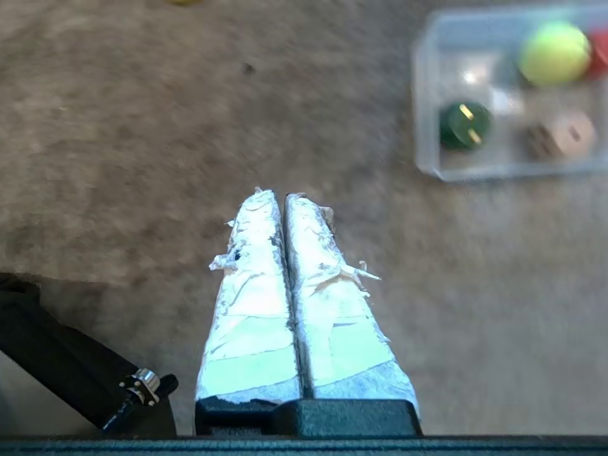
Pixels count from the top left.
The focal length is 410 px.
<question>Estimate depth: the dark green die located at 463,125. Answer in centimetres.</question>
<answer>Estimated at 47.6 centimetres.</answer>
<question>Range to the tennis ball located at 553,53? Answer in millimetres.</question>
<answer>Close to 467 millimetres.</answer>
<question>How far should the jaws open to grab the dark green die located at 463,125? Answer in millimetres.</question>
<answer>That'd be about 58 millimetres.</answer>
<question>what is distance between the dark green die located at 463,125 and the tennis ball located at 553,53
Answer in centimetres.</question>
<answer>Somewhere around 12.9 centimetres.</answer>
